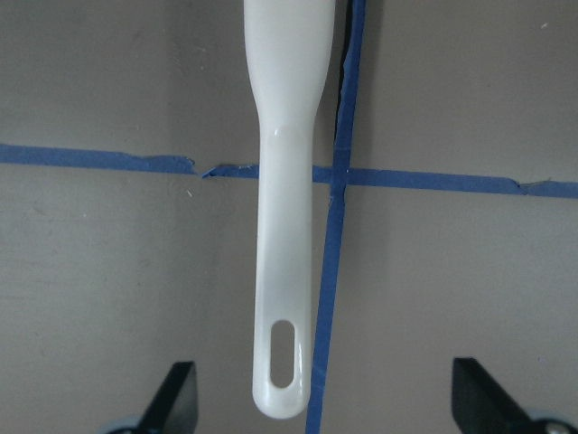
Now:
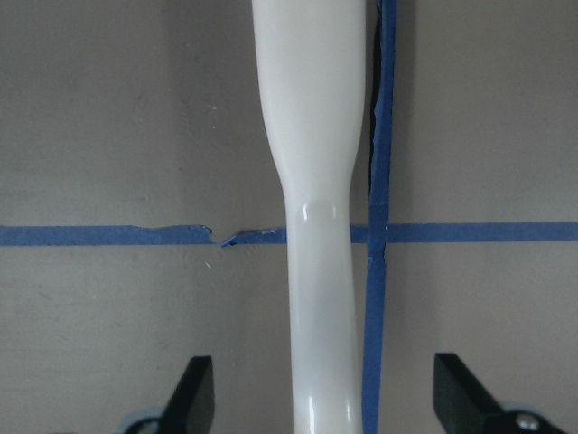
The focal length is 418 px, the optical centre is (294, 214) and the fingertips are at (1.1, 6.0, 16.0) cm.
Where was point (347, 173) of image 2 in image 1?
[314, 105]
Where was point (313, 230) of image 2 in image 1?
[281, 151]
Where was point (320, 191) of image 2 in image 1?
[290, 118]
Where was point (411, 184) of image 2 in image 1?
[371, 134]
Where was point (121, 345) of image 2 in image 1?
[107, 261]
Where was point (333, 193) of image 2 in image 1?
[301, 120]
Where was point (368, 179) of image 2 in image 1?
[335, 126]
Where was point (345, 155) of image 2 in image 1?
[312, 92]
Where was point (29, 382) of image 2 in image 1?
[19, 290]
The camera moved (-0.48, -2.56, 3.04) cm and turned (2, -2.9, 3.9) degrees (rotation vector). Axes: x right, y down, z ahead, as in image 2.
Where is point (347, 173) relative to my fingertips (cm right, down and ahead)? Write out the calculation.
Same point in image 1: (314, 105)
Lens distortion: small
Corrected for the turn = (314, 105) rotated by (-2, 2.9, -3.9) degrees = (328, 118)
Shift in y = 118 - 173 = -55 px
Pixels from centre = 118 - 214 = -96 px
Depth = (focal length * move down - pixels from centre * move ahead) / shift = (418 * (-2.56) - (-96) * 3.04) / (-55) = (-1070.08 - (-291.84)) / (-55) = -778.24 / (-55) = 14.1 cm
Right of the camera = (x - centre x) * depth / focal length = (347 - 294) * 14.1 / 418 = 1.8 cm
Down from the camera = (y - centre y) * depth / focal length = (173 - 214) * 14.1 / 418 = -1.4 cm
Offset = (right, down, depth) - fingertips = (1.8, -1.4, 14.1) - (1.1, 6.0, 16.0) = (0.7, -7.4, -1.9) cm
Would closing now pinch that exact spot? no
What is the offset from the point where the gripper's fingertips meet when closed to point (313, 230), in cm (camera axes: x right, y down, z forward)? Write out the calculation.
Same point in image 1: (281, 151)
Lens distortion: small
Corrected for the turn = (281, 151) rotated by (-2, 2.9, -3.9) degrees = (298, 166)
Shift in y = 166 - 230 = -64 px
Pixels from centre = 166 - 214 = -48 px
Depth = (focal length * move down - pixels from centre * move ahead) / shift = (418 * (-2.56) - (-48) * 3.04) / (-64) = (-1070.08 - (-145.92)) / (-64) = -924.16 / (-64) = 14.4 cm
Right of the camera = (x - centre x) * depth / focal length = (313 - 294) * 14.4 / 418 = 0.7 cm
Down from the camera = (y - centre y) * depth / focal length = (230 - 214) * 14.4 / 418 = 0.6 cm
Offset = (right, down, depth) - fingertips = (0.7, 0.6, 14.4) - (1.1, 6.0, 16.0) = (-0.4, -5.4, -1.6) cm
Would closing now pinch that exact spot? no
